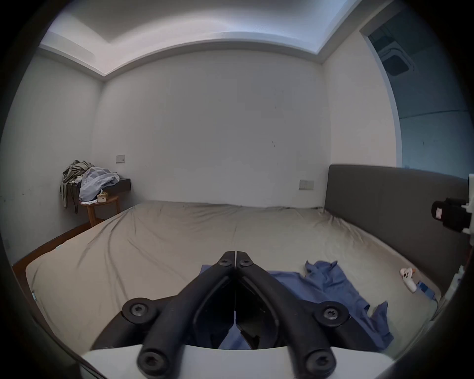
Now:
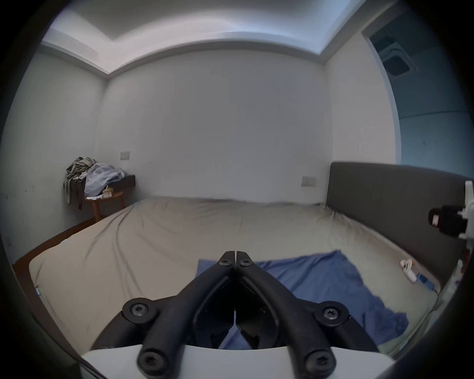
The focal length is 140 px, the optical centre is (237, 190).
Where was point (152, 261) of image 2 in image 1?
[143, 269]
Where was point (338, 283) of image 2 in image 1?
[335, 294]
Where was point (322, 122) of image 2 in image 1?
[319, 124]
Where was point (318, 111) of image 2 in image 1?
[316, 113]
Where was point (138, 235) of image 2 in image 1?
[130, 241]
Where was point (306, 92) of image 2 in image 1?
[303, 93]
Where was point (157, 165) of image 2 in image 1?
[152, 169]
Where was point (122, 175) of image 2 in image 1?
[117, 179]
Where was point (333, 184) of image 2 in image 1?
[331, 187]
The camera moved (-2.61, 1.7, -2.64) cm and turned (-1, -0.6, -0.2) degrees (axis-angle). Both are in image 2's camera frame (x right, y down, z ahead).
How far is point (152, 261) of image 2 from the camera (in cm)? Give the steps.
Match in image 1: (143, 269)
Lens distortion: too large to triangulate
Estimated depth ≈ 44.8 cm
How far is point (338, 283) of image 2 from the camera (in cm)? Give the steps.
Match in image 1: (335, 294)
Lens distortion: too large to triangulate
Estimated depth ≈ 34.7 cm
